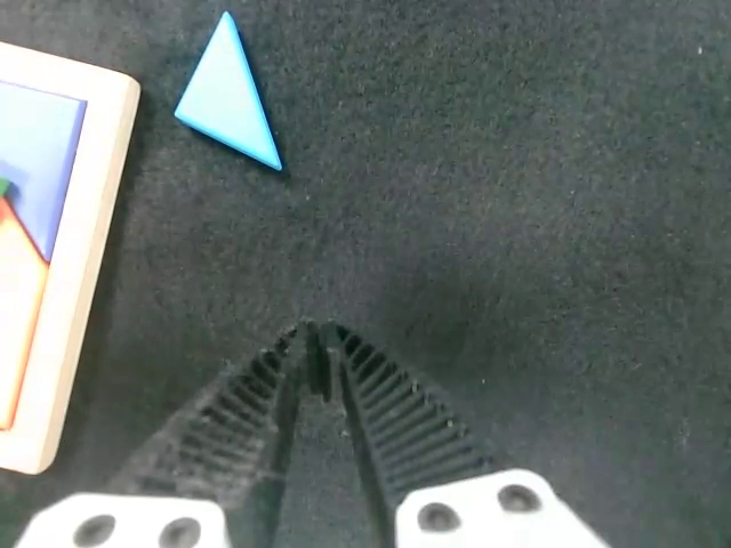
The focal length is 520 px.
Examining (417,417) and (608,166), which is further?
(608,166)

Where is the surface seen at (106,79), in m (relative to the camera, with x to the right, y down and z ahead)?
(-0.074, -0.055, 0.152)

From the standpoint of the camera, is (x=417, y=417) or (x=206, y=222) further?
(x=206, y=222)

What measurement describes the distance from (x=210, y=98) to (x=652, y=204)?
0.14 meters

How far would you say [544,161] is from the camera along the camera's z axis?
0.16 metres

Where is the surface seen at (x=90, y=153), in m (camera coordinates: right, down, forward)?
(-0.078, -0.033, 0.153)

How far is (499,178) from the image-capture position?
0.16m

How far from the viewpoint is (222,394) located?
0.11 metres

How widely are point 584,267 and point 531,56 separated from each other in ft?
0.22

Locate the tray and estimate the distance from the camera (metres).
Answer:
[80,227], 0.153 metres

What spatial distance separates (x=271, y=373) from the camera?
0.12 m

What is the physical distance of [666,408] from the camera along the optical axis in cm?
16.0

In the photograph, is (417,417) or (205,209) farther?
(205,209)

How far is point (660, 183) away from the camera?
159 millimetres

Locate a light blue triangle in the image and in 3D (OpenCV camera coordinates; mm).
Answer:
[231,99], at (-37, -48, 151)

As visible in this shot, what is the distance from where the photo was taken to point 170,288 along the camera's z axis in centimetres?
15.9

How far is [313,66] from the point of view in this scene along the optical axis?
0.16m

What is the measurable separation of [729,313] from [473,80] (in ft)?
0.35

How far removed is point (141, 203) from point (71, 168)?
21 millimetres
